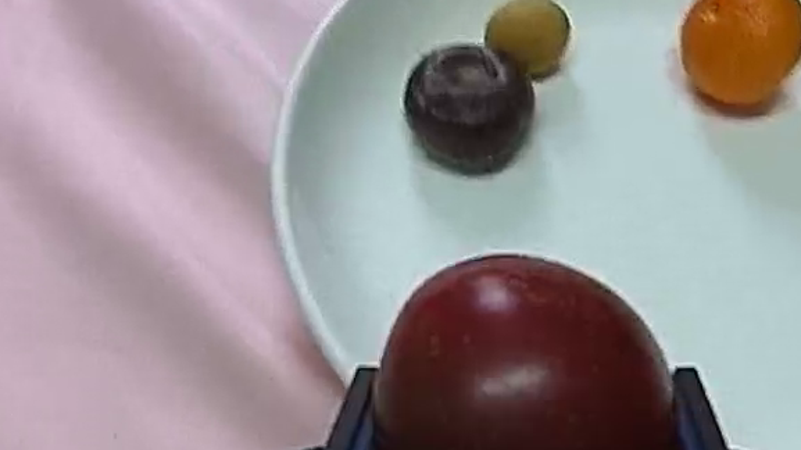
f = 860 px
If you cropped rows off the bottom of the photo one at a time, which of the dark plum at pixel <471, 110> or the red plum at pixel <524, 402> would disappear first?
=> the red plum
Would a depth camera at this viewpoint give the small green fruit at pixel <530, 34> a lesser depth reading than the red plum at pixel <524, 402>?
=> no
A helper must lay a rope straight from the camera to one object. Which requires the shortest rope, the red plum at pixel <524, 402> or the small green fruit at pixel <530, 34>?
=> the red plum
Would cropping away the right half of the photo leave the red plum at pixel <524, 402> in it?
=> no
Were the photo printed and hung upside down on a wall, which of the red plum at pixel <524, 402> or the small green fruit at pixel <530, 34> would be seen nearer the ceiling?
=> the red plum
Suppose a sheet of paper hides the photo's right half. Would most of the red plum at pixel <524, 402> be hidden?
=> yes
